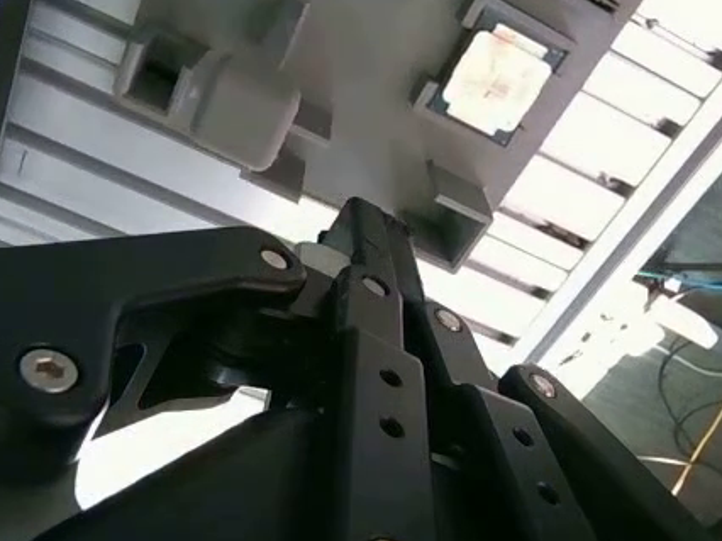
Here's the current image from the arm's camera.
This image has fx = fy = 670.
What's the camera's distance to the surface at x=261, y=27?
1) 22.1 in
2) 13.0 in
2
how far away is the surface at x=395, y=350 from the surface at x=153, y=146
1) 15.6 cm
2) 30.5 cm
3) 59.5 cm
2
